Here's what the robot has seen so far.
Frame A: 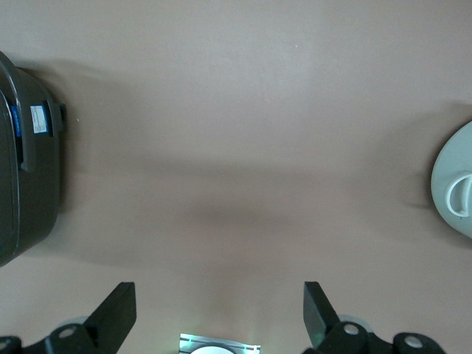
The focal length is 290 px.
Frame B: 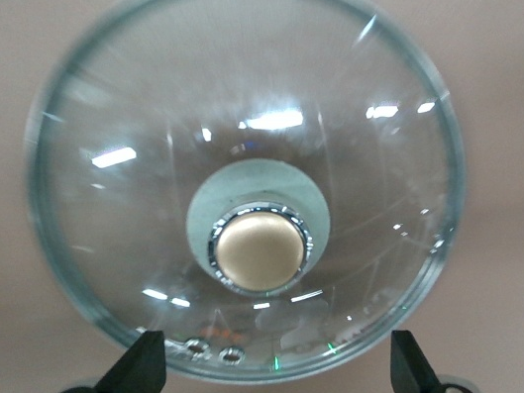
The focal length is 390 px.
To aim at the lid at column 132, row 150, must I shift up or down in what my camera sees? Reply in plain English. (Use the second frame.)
Direction: up.
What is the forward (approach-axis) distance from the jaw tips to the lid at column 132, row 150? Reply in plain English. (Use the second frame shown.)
I'd say 4.8 centimetres.
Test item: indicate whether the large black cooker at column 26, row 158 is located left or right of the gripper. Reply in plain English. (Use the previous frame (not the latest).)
Left.
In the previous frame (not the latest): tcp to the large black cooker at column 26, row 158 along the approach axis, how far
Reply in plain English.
28.3 centimetres along the approach axis.
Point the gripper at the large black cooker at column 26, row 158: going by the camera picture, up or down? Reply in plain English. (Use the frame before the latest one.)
Go up to aim at the large black cooker at column 26, row 158.
